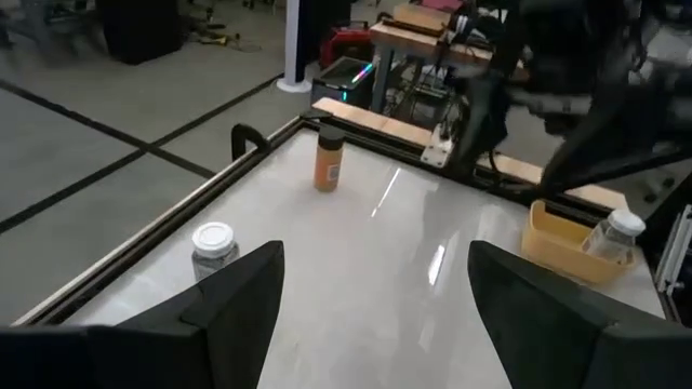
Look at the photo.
The z-distance from the camera to the white-lidded jar at (214,247) is 15.0 in.
A string stretched from the orange jar at (327,162) to the white-lidded jar at (214,247) would measure 11.2 in.
The orange jar at (327,162) is more remote from the camera than point (189,267) by 5.1 in.
Measured from the camera, point (245,226) is 22.1 in away.
Of point (78,80) and point (492,144), the one farther from the camera is point (78,80).
